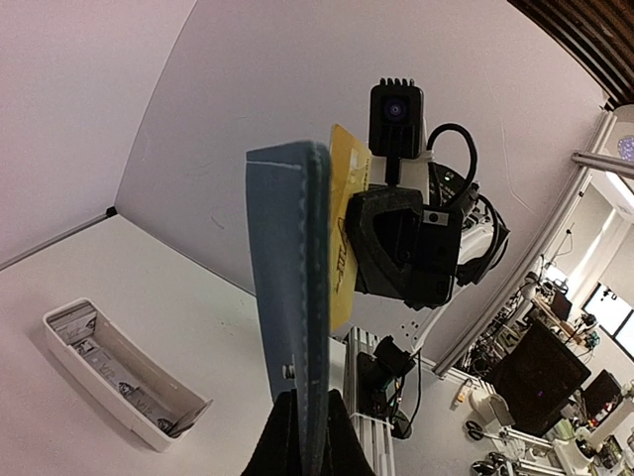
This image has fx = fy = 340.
**Distance of the spot at <223, 43> from the lens, in centimeters? No need to be exact.**
70 cm

**In this picture, how far from the camera is the spot at <553, 282>, in centimeters? No need to be exact.**
316 cm

**How far away does the spot at <481, 428> sit from the point where this was shot, in centimeters? No need to be exact.**
72 cm

**Work out how far the spot at <157, 216> is from the spot at <418, 36>. Give it in centimeters. No need to be exact.**
79 cm

